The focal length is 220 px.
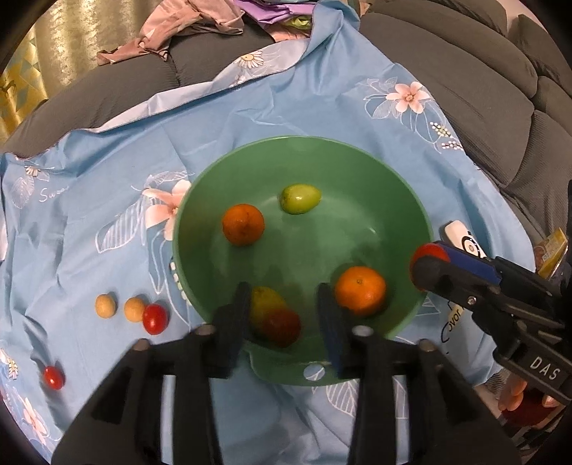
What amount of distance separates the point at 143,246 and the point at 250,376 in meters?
0.182

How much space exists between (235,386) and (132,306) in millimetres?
122

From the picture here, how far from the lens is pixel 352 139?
1.169 ft

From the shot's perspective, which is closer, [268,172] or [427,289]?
[427,289]

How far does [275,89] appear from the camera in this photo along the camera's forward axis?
394 millimetres

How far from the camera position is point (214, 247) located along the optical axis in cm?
20.3

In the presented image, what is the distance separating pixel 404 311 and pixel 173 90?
20.90 inches

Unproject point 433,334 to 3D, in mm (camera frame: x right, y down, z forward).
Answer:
(143, 99, 162)

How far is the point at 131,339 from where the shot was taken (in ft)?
0.534

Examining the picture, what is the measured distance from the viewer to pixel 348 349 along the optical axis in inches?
2.68

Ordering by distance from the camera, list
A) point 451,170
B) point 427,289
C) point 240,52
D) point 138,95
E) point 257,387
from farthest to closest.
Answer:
point 240,52 > point 138,95 > point 451,170 > point 257,387 > point 427,289

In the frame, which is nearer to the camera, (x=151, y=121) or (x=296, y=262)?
(x=296, y=262)

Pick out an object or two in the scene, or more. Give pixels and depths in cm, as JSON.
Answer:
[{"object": "green fruit", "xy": [299, 199], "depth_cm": 23.3}, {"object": "green bowl", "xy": [357, 167], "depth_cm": 21.6}, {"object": "red-and-yellow fruit", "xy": [273, 316], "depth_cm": 15.0}]

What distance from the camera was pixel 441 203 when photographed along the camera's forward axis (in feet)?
0.944

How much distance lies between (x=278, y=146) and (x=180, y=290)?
17.5cm

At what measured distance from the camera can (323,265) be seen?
0.217 meters

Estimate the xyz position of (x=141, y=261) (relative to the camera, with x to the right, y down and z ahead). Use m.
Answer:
(-0.163, 0.031, 0.206)

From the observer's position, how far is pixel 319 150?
0.724 ft
